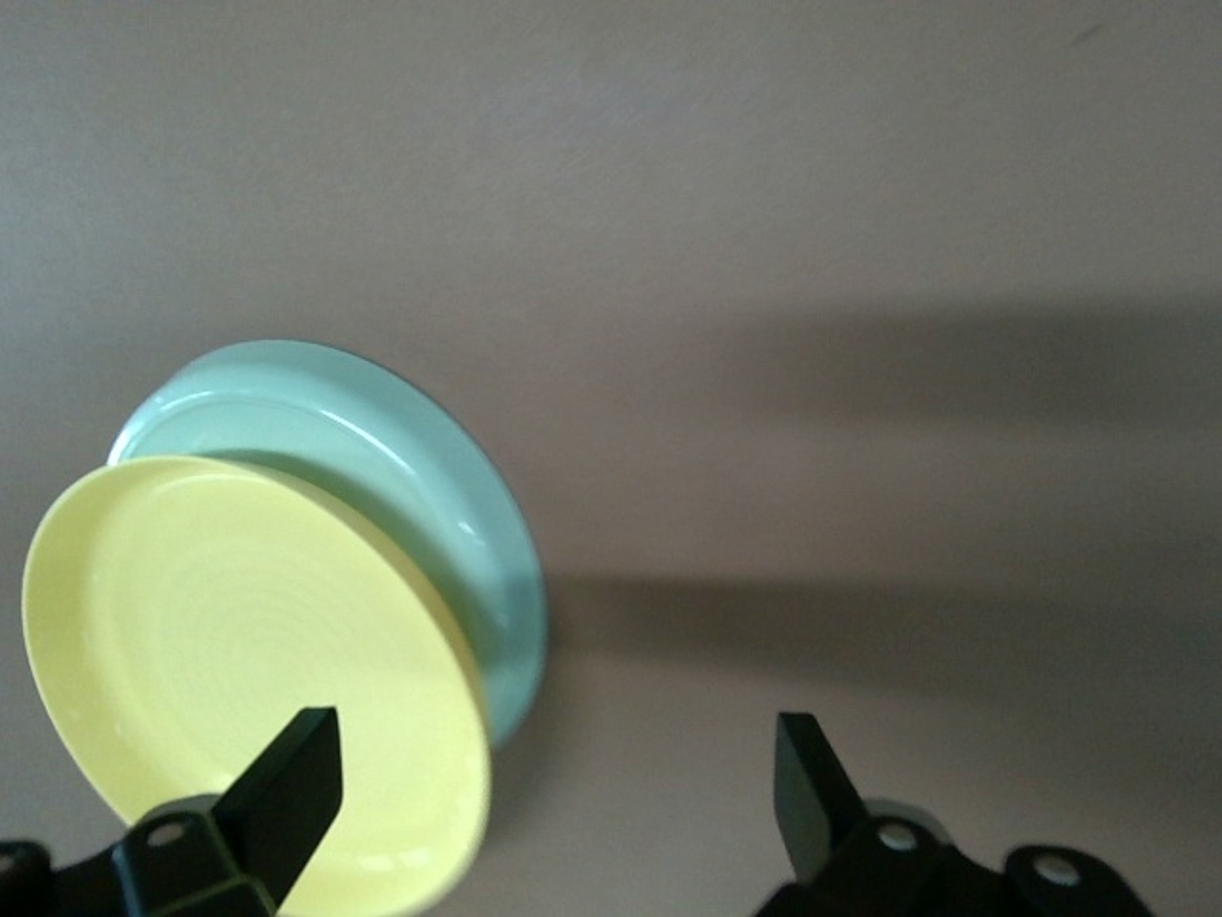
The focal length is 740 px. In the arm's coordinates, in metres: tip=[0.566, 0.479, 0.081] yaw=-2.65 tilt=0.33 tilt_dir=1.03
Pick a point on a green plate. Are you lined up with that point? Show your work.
Green plate: pixel (449, 505)
Going straight down, the gripper lands at: (645, 586)
Error right in the image ≈ -0.059 m
Error up in the image ≈ 0.027 m
Image right, in the arm's axes = (cos(yaw), sin(yaw)) = (cos(-2.65), sin(-2.65)) = (-0.882, -0.472)
Image up, in the arm's axes = (-sin(yaw), cos(yaw)) = (0.472, -0.882)
Move = error right × image right + error up × image up = -0.059 × (-0.882, -0.472) + 0.027 × (0.472, -0.882) = (0.065, 0.004) m
Goal = tip + move = (0.566, 0.479) + (0.065, 0.004) = (0.631, 0.483) m
Length of the move = √(0.065² + 0.004²) = 0.065 m
Lined up (within 0.02 m)? 0.065 ≥ 0.02, so no
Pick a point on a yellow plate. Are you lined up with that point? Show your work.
Yellow plate: pixel (231, 669)
Going straight down, the gripper lands at: (645, 586)
Error right in the image ≈ -0.156 m
Error up in the image ≈ -0.046 m
Image right, in the arm's axes = (cos(yaw), sin(yaw)) = (cos(-2.65), sin(-2.65)) = (-0.882, -0.472)
Image up, in the arm's axes = (-sin(yaw), cos(yaw)) = (0.472, -0.882)
Move = error right × image right + error up × image up = -0.156 × (-0.882, -0.472) + (-0.046) × (0.472, -0.882) = (0.116, 0.114) m
Goal = tip + move = (0.566, 0.479) + (0.116, 0.114) = (0.682, 0.593) m
Length of the move = √(0.116² + 0.114²) = 0.163 m
Lined up (within 0.02 m)? 0.163 ≥ 0.02, so no
